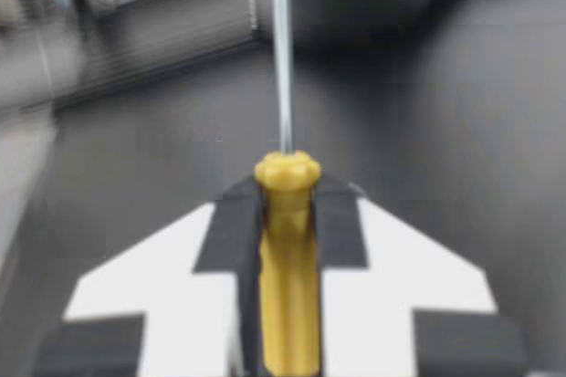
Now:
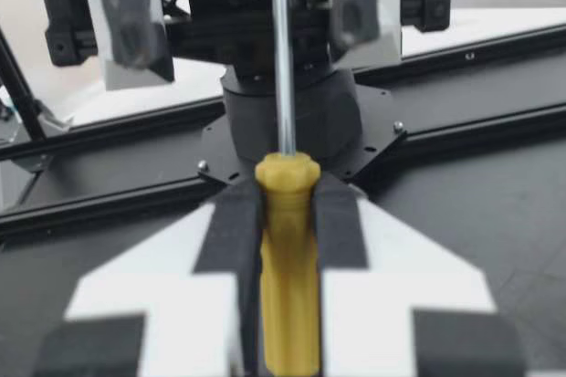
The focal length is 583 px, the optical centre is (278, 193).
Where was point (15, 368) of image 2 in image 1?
[100, 235]
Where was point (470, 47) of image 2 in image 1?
out of view
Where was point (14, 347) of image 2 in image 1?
[95, 217]
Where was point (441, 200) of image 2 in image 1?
[505, 50]
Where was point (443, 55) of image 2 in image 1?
out of view
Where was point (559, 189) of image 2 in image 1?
out of view
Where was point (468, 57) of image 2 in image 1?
out of view
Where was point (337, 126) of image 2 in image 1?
out of view
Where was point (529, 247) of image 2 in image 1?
out of view
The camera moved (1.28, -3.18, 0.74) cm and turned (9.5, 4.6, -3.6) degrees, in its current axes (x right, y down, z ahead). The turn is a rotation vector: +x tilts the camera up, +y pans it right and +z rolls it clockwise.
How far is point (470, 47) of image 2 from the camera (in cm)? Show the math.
Same point in image 1: out of view, so can't triangulate
Depth by eye ≈ 70.1 cm
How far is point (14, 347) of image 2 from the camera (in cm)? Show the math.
Same point in image 1: (95, 217)
Lens distortion: small
With the camera's turn undone = (95, 217) rotated by (-9.5, -4.6, 3.6) degrees = (34, 304)
Disparity in y = 304 - 347 = -43 px
Pixels from centre = 304 - 193 = 111 px
Depth = (focal length · move down - pixels from centre · move ahead) / disparity = (583 · (-3.18) - 111 · 0.74) / (-43) = (-1853.94 - 82.14) / (-43) = -1936.08 / (-43) = 45.0 cm
